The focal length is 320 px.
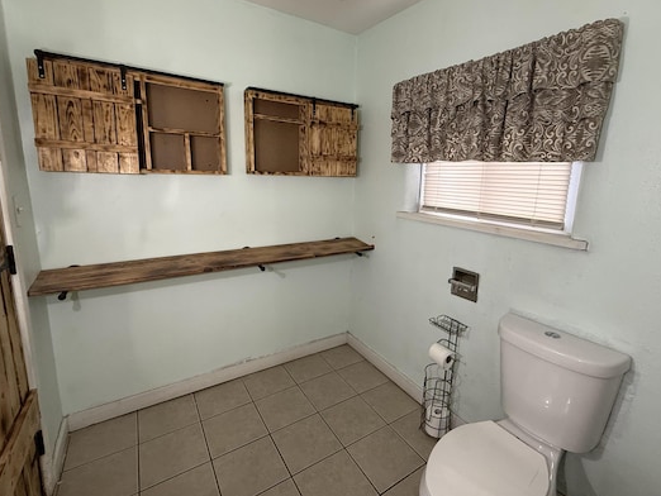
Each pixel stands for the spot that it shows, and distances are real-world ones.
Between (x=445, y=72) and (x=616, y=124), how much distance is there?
0.83m

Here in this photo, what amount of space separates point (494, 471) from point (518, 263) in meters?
0.84

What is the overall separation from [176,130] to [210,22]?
0.69 meters

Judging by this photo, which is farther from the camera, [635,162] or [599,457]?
[599,457]

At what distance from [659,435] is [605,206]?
0.83 meters

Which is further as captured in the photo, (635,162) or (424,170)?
(424,170)

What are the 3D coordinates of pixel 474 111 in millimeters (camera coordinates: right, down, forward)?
(706, -667, 1464)

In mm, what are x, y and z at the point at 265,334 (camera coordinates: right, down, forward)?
(-467, 634, 2455)

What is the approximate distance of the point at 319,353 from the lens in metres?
2.70

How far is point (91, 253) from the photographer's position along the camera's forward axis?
184 cm

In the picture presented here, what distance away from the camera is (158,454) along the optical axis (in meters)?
1.80

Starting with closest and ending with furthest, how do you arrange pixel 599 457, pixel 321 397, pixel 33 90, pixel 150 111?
pixel 599 457 < pixel 33 90 < pixel 150 111 < pixel 321 397

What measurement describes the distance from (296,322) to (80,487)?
1393 millimetres

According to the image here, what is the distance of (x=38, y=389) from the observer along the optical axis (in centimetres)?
152

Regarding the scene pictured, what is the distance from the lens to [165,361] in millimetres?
2143

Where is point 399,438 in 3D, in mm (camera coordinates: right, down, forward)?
(407, 1084, 1859)

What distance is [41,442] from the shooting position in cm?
153

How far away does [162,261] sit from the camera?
6.42 ft

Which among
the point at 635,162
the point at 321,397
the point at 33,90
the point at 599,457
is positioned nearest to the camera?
the point at 635,162

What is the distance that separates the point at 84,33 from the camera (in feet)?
5.33

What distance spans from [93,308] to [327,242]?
4.82 ft

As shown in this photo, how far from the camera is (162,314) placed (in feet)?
6.84

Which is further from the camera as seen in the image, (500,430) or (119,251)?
(119,251)
